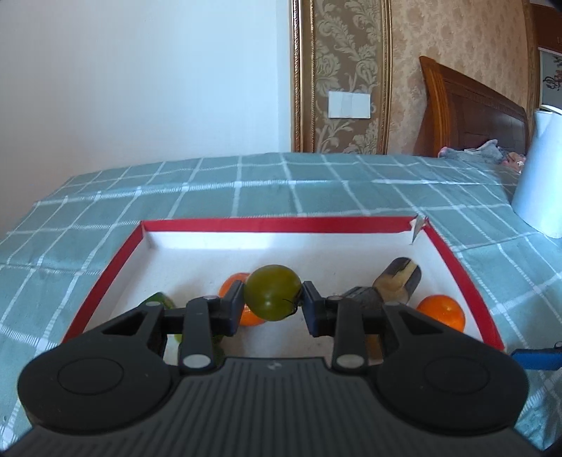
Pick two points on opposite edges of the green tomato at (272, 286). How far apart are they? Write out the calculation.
True size ≈ 3.1 cm
Edges: (270, 321), (274, 265)
Apparent size = sqrt((274 - 270)^2 + (321 - 265)^2) = 56 px
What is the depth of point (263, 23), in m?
0.65
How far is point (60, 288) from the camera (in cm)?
21.3
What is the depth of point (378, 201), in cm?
38.0
